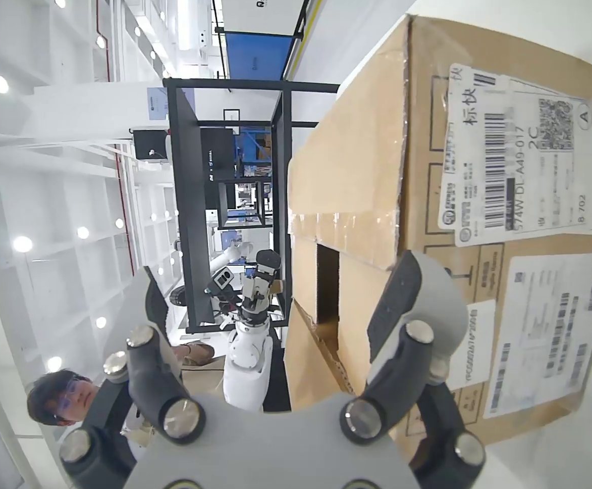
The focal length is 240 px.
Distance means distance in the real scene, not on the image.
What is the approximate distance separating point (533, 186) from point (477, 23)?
210mm

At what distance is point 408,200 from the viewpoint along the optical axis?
0.411 ft

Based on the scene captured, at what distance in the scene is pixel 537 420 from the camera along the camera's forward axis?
17.9 cm

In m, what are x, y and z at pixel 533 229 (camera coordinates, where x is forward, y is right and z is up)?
(0.143, 0.142, 0.009)

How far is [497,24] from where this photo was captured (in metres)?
0.203

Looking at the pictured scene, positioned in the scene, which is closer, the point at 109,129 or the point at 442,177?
the point at 442,177

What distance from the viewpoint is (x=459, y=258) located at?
137mm

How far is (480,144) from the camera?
125mm

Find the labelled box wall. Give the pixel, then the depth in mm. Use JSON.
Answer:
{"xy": [472, 151], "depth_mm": 125}

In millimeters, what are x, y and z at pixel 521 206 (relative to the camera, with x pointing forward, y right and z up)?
(138, 129, 21)

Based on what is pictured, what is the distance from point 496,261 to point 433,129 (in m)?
0.086

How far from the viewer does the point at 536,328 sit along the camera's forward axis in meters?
0.159

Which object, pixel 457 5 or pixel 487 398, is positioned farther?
pixel 457 5

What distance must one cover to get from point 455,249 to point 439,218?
21 mm

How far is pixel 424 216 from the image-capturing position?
127 millimetres

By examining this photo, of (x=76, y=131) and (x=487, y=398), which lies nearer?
(x=487, y=398)

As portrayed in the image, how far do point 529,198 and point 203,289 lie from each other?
914mm

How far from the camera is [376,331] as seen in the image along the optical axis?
0.089 m
